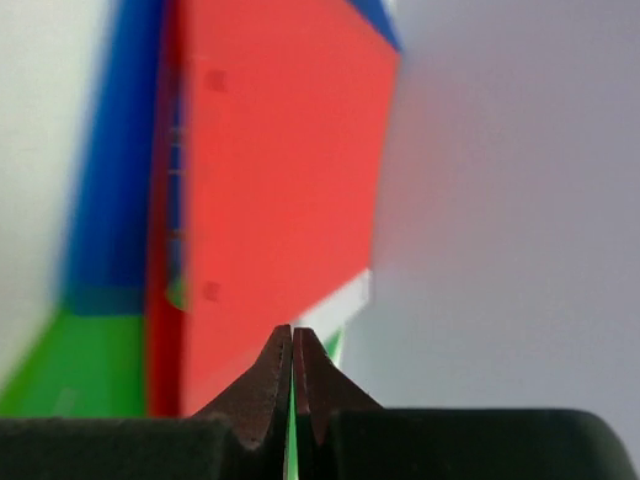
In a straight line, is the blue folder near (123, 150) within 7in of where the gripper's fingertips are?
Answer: Yes
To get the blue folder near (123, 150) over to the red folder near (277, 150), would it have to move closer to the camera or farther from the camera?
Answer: Farther
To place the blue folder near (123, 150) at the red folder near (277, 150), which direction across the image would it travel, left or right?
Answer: Right
